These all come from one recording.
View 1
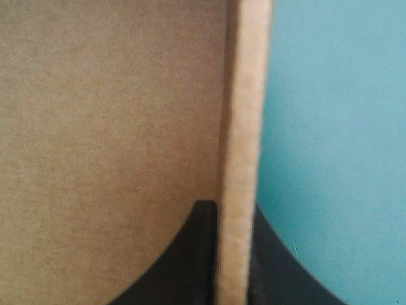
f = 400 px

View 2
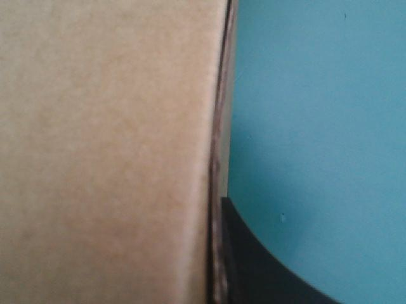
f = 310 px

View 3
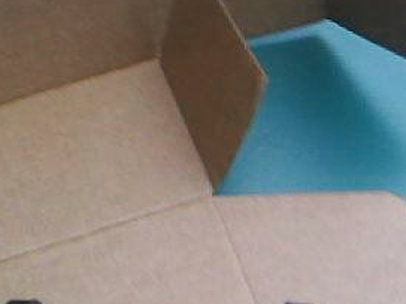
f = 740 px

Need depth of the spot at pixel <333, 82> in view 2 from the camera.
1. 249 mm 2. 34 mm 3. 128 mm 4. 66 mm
1.
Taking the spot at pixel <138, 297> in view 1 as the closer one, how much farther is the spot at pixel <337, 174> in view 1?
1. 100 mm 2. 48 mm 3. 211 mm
3.
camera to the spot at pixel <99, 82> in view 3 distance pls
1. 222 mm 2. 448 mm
2.
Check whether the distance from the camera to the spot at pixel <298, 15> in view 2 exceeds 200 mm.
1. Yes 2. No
1.
